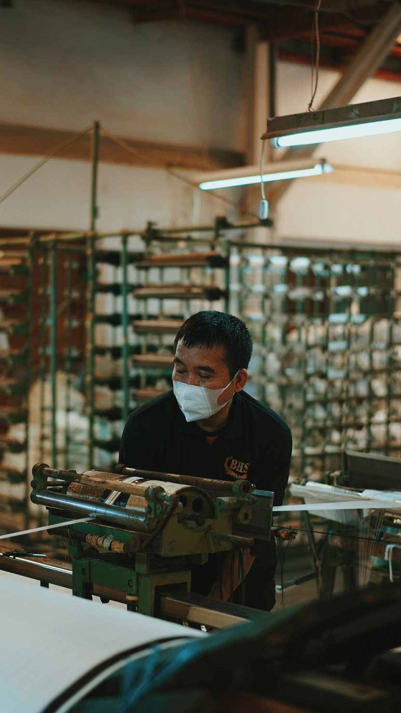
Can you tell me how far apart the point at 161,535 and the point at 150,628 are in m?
0.28

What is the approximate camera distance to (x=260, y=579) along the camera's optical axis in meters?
2.03

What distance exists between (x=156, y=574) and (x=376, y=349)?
451 cm

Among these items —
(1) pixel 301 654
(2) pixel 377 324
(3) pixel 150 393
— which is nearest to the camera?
(1) pixel 301 654

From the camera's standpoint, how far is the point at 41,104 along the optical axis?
671 cm

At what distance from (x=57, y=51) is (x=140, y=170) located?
1.11m

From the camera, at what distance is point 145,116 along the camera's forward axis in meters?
7.31

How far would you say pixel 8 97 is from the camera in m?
6.54

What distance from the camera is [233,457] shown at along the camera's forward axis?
2123mm

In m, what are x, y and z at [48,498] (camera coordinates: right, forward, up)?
(-0.30, 1.75, -0.28)

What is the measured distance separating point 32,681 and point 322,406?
4.70 meters

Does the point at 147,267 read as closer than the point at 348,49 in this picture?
Yes

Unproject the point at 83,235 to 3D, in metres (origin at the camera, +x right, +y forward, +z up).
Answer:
(-0.65, 5.00, 0.68)

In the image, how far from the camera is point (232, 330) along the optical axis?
6.98ft

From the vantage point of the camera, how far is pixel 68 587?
1804 millimetres

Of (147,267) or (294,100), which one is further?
(294,100)

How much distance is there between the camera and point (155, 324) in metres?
4.76

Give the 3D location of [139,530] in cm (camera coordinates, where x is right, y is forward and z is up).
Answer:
(-11, 156, -31)

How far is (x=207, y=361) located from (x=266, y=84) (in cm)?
616

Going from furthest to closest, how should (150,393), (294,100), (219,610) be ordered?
(294,100), (150,393), (219,610)

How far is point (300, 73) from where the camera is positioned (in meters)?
8.10

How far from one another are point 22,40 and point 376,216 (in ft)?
12.9

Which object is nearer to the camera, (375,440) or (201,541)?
(201,541)
